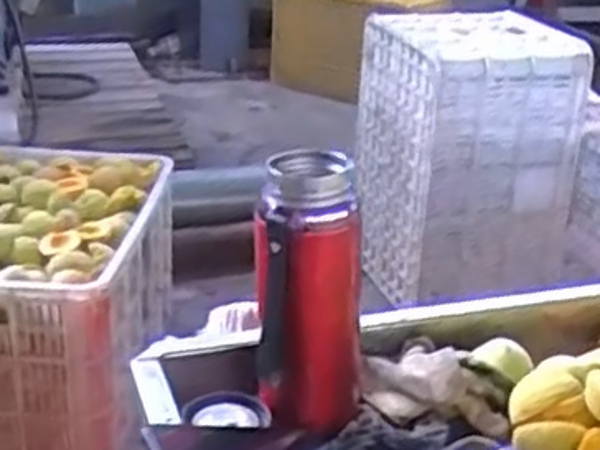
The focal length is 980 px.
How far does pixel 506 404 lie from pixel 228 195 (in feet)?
3.90

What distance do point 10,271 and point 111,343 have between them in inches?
6.13

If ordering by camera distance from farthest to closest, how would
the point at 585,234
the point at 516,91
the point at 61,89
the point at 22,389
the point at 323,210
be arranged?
the point at 61,89, the point at 585,234, the point at 516,91, the point at 22,389, the point at 323,210

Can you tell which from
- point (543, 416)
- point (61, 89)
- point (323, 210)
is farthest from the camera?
point (61, 89)

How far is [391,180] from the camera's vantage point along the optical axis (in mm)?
1595

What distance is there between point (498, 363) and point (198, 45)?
1.90 m

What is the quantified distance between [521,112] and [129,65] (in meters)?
1.39

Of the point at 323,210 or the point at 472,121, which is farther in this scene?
the point at 472,121

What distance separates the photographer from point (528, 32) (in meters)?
1.51

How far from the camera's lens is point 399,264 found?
162.9 centimetres

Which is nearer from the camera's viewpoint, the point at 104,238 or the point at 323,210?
the point at 323,210

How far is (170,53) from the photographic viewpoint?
260.0 centimetres

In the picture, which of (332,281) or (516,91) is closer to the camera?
(332,281)

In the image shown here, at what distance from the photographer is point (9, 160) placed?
152.5 centimetres

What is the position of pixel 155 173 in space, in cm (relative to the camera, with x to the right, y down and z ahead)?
(-21.3, -7.5, 145.0)

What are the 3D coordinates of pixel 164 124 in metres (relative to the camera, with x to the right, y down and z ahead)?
(-0.293, -0.217, 2.118)

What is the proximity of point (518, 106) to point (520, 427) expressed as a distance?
0.86 metres

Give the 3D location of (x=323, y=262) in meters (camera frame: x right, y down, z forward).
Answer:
(0.017, 0.027, 0.693)

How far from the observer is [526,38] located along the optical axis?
150.7cm

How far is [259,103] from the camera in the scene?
2.62 meters

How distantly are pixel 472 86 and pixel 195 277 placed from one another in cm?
62.5

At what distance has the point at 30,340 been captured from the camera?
1239mm

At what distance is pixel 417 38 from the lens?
1.51m
